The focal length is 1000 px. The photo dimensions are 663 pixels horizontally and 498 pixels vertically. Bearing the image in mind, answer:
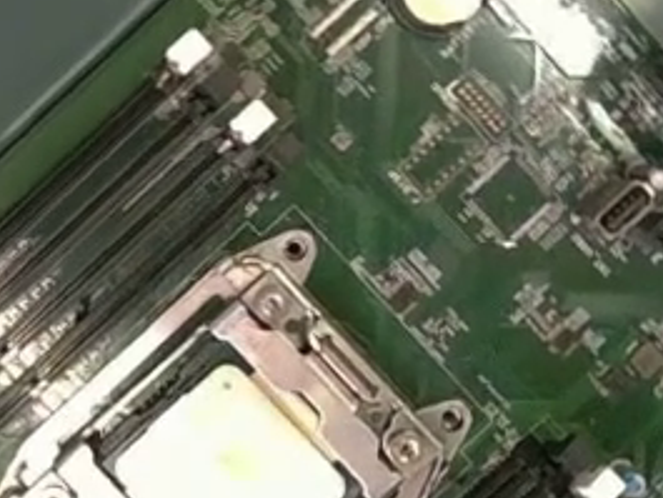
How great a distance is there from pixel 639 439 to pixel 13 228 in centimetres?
15.8

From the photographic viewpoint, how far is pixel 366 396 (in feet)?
0.773

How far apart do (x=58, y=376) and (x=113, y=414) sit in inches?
0.62

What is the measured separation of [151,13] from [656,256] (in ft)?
0.437

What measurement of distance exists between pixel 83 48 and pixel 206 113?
1.20 inches

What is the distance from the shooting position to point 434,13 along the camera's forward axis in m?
0.229

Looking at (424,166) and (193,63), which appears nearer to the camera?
(193,63)

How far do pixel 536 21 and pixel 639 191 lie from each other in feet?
0.151

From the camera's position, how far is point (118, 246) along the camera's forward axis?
22.9 centimetres

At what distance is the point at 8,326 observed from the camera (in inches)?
8.97

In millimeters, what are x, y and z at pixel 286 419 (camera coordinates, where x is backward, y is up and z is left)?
(-232, -39, 11)

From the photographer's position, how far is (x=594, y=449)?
238 mm

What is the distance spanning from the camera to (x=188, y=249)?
0.755 feet

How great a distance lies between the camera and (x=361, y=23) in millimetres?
233

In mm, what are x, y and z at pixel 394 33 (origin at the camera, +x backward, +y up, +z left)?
(-234, 50, -14)

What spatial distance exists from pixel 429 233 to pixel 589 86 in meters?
0.052

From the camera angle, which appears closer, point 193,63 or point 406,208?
point 193,63

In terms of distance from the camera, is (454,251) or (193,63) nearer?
(193,63)

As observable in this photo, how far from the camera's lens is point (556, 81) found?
0.788ft

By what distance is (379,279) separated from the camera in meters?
0.239

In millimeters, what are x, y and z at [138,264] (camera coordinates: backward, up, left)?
(-230, -3, 45)
